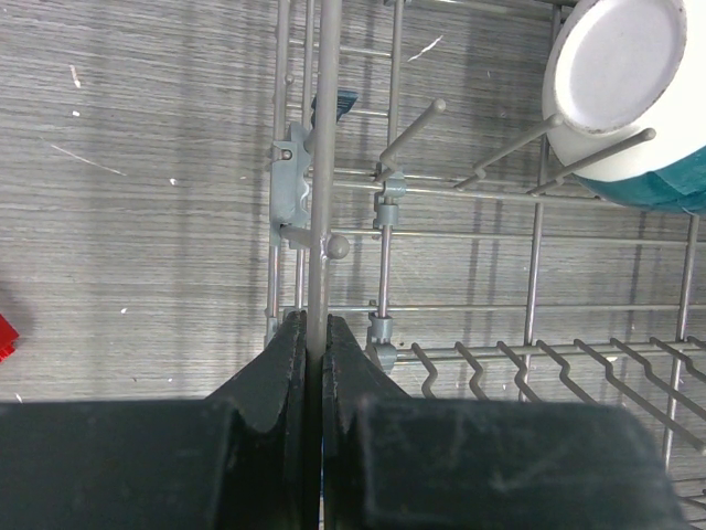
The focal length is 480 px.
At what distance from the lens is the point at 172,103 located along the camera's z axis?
0.782ft

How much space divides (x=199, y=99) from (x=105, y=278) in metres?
0.105

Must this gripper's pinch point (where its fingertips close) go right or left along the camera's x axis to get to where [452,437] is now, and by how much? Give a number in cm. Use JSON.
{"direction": "right", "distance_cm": 2.0}

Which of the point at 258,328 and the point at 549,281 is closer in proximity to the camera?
the point at 258,328

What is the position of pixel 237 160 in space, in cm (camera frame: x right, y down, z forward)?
(-6.2, -5.6, 25.2)

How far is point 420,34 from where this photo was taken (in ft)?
0.895

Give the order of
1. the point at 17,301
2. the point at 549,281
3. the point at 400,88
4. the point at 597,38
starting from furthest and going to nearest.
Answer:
1. the point at 549,281
2. the point at 400,88
3. the point at 17,301
4. the point at 597,38

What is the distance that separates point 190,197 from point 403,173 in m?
0.120

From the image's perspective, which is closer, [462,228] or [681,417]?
[462,228]

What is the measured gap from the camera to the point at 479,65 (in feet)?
0.936

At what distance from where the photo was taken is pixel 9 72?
0.706 ft

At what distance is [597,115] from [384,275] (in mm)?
129

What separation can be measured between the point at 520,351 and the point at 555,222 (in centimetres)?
8.6

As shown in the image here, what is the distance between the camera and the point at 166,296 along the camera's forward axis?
0.817ft

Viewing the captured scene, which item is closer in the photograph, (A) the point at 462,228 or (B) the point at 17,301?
(B) the point at 17,301

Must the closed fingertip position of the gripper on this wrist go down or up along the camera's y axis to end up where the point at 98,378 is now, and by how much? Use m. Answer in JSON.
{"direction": "down", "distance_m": 0.042}

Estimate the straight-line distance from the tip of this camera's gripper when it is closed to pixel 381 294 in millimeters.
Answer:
120

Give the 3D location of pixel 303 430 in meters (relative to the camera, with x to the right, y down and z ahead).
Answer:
(-0.010, 0.033, 0.094)

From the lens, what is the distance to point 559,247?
318 millimetres

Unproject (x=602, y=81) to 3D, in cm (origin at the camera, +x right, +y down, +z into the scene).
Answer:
(9.1, -6.7, 18.0)

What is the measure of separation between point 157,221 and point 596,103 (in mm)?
205

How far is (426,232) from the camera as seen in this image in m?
0.288

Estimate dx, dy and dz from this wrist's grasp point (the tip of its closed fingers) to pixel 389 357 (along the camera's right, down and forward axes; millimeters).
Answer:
(33, 32, 116)

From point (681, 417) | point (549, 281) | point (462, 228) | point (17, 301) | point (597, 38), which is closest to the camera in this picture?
point (597, 38)

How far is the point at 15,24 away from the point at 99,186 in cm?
8.2

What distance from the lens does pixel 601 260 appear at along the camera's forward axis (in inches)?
12.93

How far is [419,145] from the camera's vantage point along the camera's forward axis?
28.1cm
